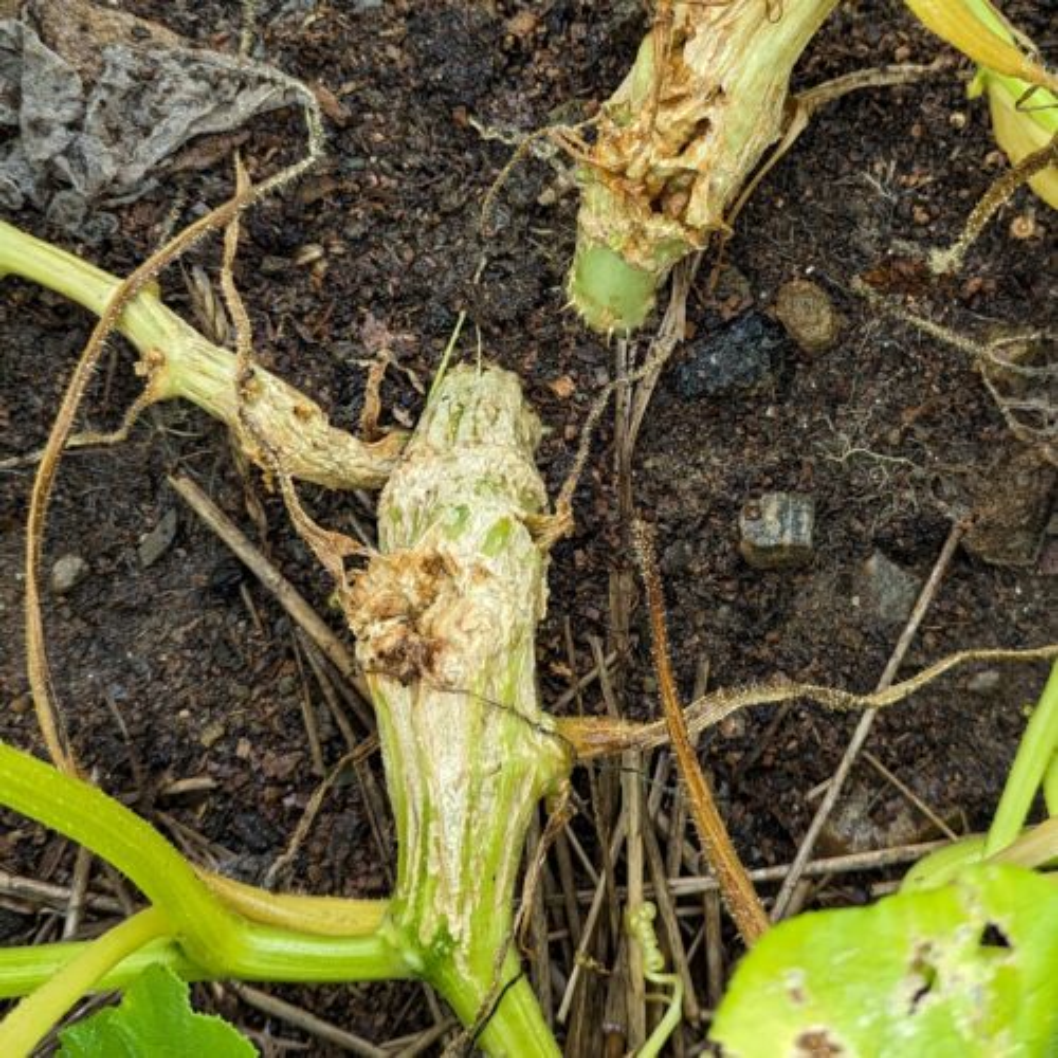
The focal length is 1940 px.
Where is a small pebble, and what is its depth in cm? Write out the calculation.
Location: (731, 358)
Edge pixels: (676, 388), (781, 331)
Apparent size = √((781 - 676)² + (388 - 331)²) = 119 px
Actual size ≈ 2.3 cm
Distance from the camera = focal length × actual size / apparent size = 1940 × 2.3 / 119 = 37.5 cm
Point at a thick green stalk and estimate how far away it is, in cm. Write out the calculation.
Location: (464, 690)
Edge pixels: (458, 373), (483, 1046)
Apparent size = √((483 - 458)² + (1046 - 373)²) = 673 px
Actual size ≈ 11.3 cm
Distance from the camera = focal length × actual size / apparent size = 1940 × 11.3 / 673 = 32.6 cm
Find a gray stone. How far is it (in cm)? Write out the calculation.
Location: (777, 532)
Edge pixels: (750, 563), (807, 496)
Apparent size = √((807 - 750)² + (563 - 496)²) = 88 px
Actual size ≈ 1.7 cm
Distance from the camera = focal length × actual size / apparent size = 1940 × 1.7 / 88 = 37.5 cm
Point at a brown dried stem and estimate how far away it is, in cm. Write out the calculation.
Location: (688, 760)
Edge pixels: (633, 523), (748, 942)
Apparent size = √((748 - 633)² + (942 - 523)²) = 434 px
Actual size ≈ 7.0 cm
Distance from the camera = focal length × actual size / apparent size = 1940 × 7.0 / 434 = 31.3 cm
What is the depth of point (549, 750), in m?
0.331
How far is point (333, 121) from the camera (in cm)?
37.2
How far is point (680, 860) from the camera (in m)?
0.362
